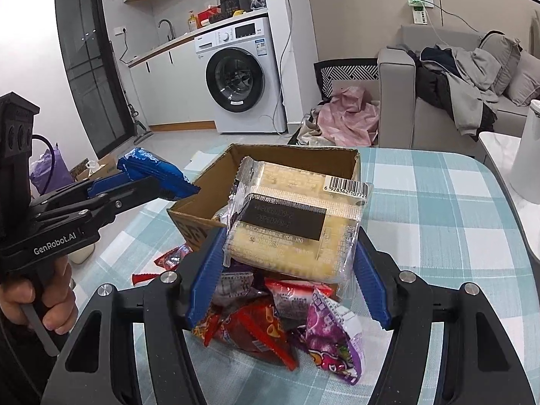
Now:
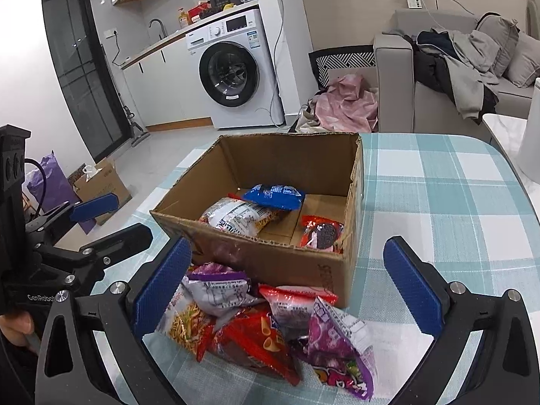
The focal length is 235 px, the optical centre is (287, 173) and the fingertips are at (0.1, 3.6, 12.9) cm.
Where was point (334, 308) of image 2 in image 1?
[329, 299]
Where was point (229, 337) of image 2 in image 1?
[235, 324]
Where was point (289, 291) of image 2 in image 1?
[290, 284]
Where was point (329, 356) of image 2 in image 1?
[323, 341]
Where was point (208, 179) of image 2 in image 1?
[219, 183]
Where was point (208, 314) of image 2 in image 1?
[215, 304]
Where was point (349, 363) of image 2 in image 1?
[340, 348]
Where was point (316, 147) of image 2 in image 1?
[319, 159]
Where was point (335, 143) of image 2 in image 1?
[336, 158]
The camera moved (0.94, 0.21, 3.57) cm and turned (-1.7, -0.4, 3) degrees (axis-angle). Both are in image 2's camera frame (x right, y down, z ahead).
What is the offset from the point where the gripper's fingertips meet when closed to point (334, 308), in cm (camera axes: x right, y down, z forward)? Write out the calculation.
Match in image 1: (329, 299)
Lens distortion: too large to triangulate
Depth by eye ≈ 16.1 cm
Right of the camera ≈ 3.7 cm
Down from the camera ≈ 10.7 cm
From the fingertips = (right, down, depth) - fingertips = (3.7, 10.7, 16.1) - (0.1, 3.6, 12.9) = (3.6, 7.1, 3.2) cm
If I closed now, would that point be between the fingertips? no
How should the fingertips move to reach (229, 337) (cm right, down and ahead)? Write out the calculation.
Match in image 1: (235, 324)
Lens distortion: too large to triangulate
Depth by eye ≈ 14.7 cm
Right of the camera ≈ -4.6 cm
Down from the camera ≈ 12.9 cm
From the fingertips = (right, down, depth) - fingertips = (-4.6, 12.9, 14.7) - (0.1, 3.6, 12.9) = (-4.7, 9.3, 1.8) cm
If I closed now, would that point be between the fingertips? no
